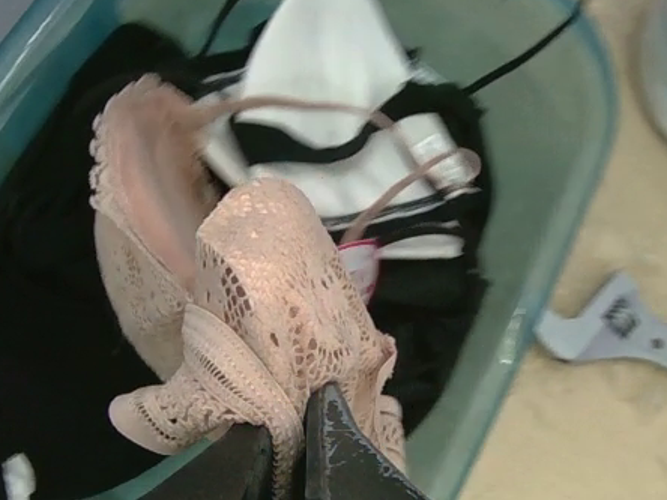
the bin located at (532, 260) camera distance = 28 cm.
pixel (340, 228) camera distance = 27 cm.
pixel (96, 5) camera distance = 29 cm.
